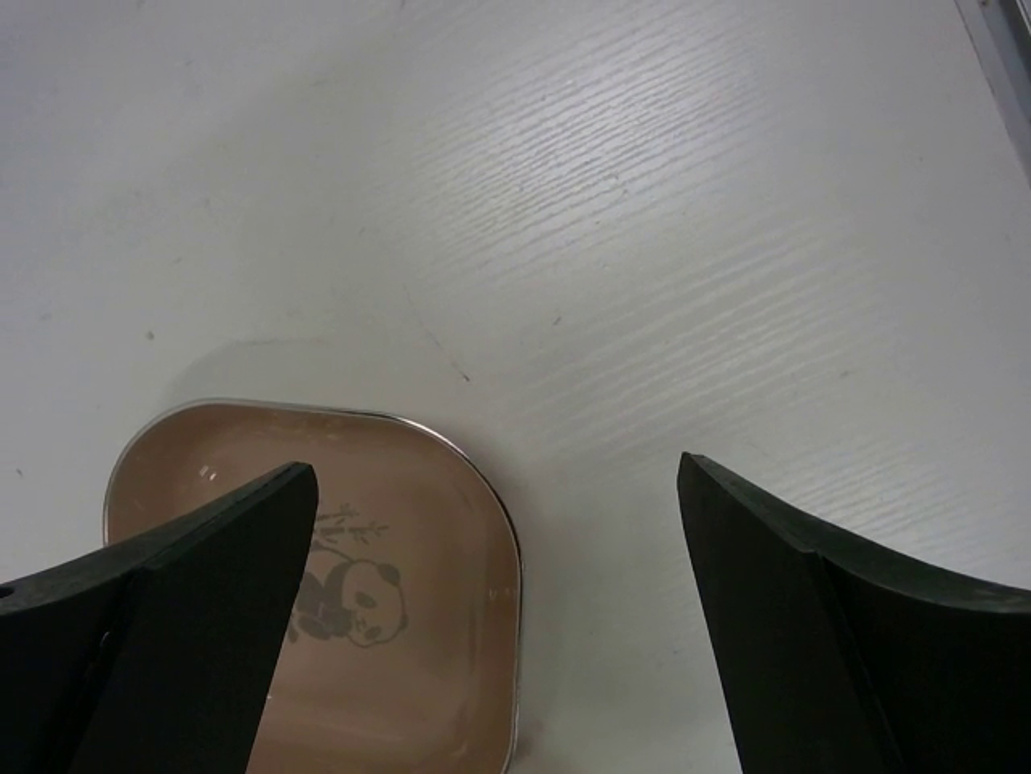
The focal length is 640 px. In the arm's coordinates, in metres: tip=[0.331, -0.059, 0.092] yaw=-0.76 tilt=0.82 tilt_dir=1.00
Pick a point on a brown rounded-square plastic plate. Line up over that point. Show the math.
Brown rounded-square plastic plate: pixel (398, 660)
Spot straight below the gripper: (542, 433)
Offset right in the picture: about -0.053 m
Offset up in the picture: about -0.084 m
Picture right, in the arm's axes = (cos(yaw), sin(yaw)) = (cos(-0.76), sin(-0.76)) = (0.725, -0.689)
Picture up, in the arm's axes = (-sin(yaw), cos(yaw)) = (0.689, 0.725)
Move = offset right * picture right + offset up * picture up = -0.053 * (0.725, -0.689) + (-0.084) * (0.689, 0.725) = (-0.096, -0.024) m
New position = tip + move = (0.331, -0.059) + (-0.096, -0.024) = (0.235, -0.083) m
Distance to move = sqrt((-0.096)^2 + (-0.024)^2) = 0.099 m
Lined up already (within 0.02 m)? 0.099 >= 0.02, so no
